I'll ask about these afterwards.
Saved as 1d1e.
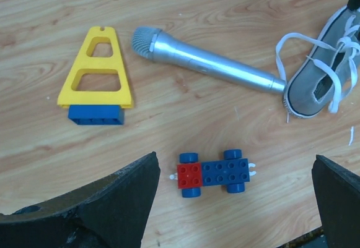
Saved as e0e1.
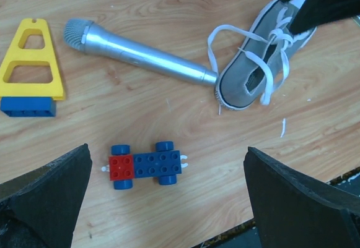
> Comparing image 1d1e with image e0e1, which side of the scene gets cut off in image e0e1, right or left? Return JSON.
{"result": "left"}
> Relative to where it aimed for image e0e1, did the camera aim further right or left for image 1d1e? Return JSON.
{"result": "left"}
